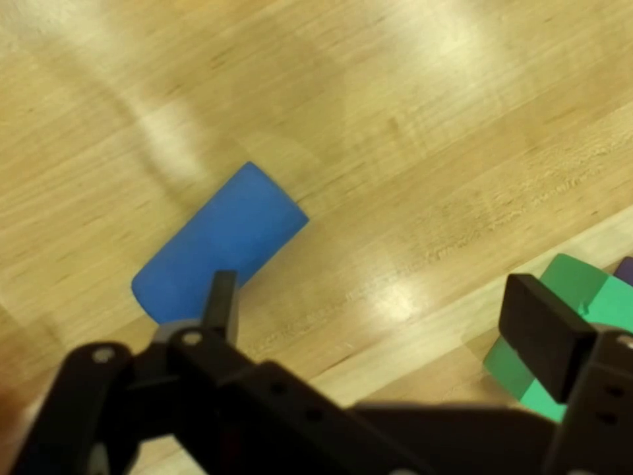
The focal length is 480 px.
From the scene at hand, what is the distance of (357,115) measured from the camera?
0.234 meters

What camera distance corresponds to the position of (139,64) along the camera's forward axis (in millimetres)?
212

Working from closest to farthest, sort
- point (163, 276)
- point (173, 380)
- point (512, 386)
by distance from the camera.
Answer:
point (173, 380)
point (163, 276)
point (512, 386)

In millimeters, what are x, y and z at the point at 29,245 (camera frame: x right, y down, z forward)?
(-137, 4, 222)

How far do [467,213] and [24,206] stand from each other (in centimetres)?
21.7

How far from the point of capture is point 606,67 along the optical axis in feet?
0.823

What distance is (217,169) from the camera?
0.228 meters

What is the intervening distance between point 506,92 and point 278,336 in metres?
0.167

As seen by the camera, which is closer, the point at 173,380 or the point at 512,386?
the point at 173,380

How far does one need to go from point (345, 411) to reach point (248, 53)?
0.586 feet

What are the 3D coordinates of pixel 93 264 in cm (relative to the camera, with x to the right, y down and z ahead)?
(-10.8, 1.3, 22.9)

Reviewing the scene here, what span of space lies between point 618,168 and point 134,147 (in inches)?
9.72

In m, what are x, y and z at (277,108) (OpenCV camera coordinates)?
(-0.018, -0.061, 0.227)

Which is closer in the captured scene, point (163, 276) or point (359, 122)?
point (163, 276)

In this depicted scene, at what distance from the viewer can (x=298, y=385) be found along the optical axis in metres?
0.091

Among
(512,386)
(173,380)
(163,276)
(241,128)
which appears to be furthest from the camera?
(512,386)

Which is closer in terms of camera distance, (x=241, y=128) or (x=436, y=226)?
(x=241, y=128)

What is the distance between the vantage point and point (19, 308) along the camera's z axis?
0.748ft

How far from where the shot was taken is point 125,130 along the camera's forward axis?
0.217 metres

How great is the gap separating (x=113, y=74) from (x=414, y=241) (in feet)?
0.542

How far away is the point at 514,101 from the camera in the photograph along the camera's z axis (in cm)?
24.6

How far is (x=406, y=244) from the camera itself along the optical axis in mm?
254

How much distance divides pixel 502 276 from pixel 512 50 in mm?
114
